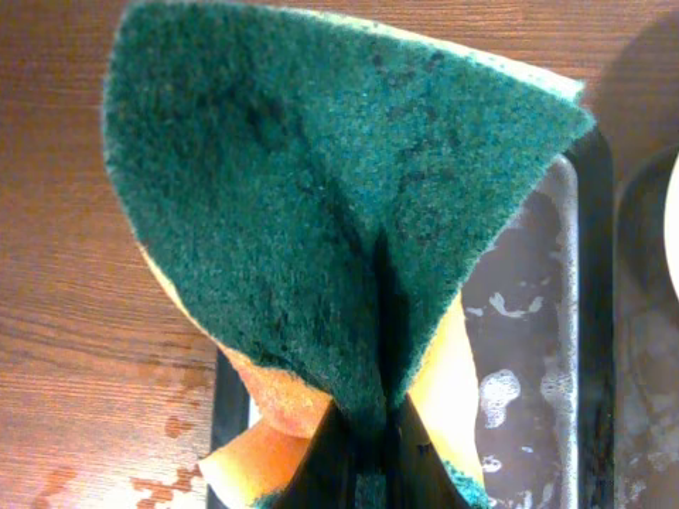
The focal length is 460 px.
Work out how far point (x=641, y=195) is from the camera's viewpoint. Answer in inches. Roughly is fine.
9 inches
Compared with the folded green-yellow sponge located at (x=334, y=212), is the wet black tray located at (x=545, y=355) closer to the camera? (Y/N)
N
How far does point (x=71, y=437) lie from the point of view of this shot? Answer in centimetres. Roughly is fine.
29 centimetres
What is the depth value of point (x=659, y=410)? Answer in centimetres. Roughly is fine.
22 centimetres
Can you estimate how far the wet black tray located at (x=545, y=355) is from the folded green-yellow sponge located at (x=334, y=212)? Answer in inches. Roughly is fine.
8 inches
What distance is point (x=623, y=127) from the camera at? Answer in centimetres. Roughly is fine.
24 centimetres
